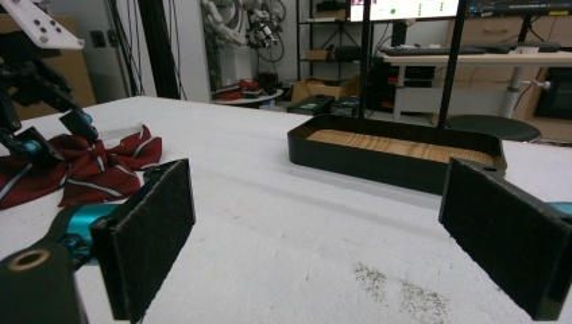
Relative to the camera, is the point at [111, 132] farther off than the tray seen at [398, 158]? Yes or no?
Yes

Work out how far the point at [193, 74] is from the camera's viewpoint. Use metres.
About 2.364 metres from the camera.

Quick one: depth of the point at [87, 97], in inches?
Around 68.5 inches.

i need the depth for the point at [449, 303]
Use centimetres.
Looks like 15.2 centimetres.

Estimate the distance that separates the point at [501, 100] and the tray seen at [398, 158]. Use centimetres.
They're about 181.9 centimetres apart.

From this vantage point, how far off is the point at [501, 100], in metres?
1.646 metres, roughly.

